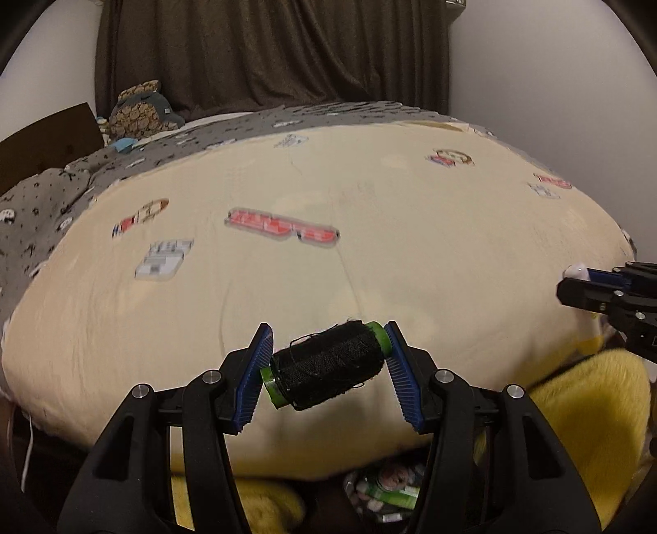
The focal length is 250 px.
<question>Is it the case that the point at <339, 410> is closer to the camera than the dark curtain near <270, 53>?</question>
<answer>yes</answer>
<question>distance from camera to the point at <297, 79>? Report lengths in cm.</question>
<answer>126.5cm</answer>
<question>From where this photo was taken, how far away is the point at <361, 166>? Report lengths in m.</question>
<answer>0.391m</answer>
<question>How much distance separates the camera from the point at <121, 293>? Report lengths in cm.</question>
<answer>20.1cm</answer>
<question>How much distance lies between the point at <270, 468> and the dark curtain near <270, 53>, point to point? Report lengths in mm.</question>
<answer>1768mm</answer>
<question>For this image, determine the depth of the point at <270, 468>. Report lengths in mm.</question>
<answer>120mm</answer>
